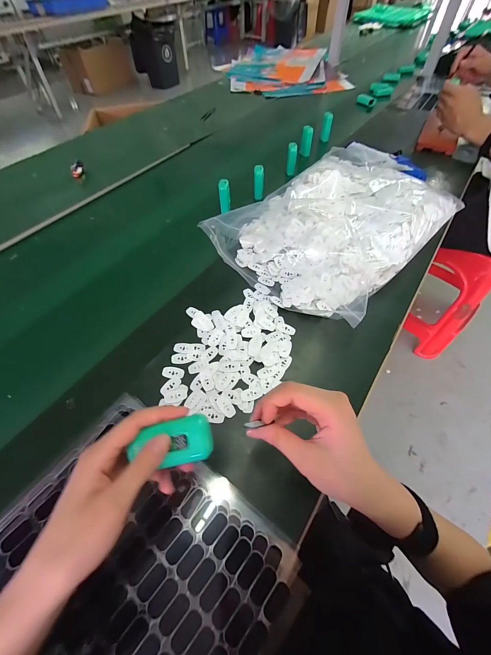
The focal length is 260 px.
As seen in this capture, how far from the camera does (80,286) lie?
0.530m

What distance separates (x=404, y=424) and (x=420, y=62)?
5.254ft

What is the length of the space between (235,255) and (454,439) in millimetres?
1062

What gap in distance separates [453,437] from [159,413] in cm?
117.5

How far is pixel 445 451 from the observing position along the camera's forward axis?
95.0 centimetres

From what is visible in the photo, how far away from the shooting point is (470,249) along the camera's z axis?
2.874ft

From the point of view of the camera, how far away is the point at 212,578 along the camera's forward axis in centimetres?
25.7

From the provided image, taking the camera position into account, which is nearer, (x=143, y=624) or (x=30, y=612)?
(x=30, y=612)

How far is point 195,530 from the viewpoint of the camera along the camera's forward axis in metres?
0.279

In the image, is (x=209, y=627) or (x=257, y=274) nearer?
(x=209, y=627)

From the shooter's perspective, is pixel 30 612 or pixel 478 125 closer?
pixel 30 612

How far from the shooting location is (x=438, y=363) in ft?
3.685

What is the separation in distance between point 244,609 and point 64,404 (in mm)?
311

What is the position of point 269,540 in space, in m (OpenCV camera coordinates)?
(0.025, 0.223, 0.277)

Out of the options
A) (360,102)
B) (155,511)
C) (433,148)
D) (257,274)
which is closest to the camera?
(155,511)

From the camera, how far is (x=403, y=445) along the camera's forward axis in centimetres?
96.0

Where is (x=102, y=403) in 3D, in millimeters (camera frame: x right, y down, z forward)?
(-194, 102, 356)

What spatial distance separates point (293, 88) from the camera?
1094 millimetres

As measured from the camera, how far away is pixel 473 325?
1149mm

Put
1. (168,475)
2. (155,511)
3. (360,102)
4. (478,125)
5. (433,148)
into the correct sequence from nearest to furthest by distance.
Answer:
1. (168,475)
2. (155,511)
3. (478,125)
4. (433,148)
5. (360,102)

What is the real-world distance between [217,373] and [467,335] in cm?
125.8

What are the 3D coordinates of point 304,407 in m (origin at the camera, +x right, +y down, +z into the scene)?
(0.047, 0.063, 0.210)

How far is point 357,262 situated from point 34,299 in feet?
1.931
